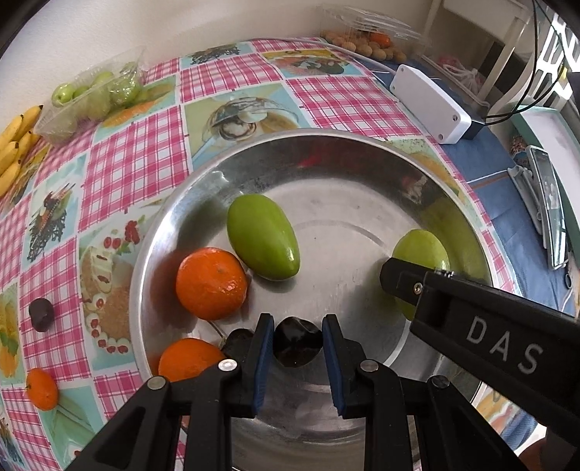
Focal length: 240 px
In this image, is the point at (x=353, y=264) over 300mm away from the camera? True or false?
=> false
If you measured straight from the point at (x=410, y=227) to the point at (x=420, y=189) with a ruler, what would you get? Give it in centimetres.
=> approx. 3.1cm
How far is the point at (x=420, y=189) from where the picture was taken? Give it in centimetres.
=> approx. 16.1cm
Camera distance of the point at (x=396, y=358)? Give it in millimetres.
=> approx. 130mm
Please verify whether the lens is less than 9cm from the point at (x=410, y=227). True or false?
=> false
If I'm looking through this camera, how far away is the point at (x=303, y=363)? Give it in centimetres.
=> approx. 11.4cm
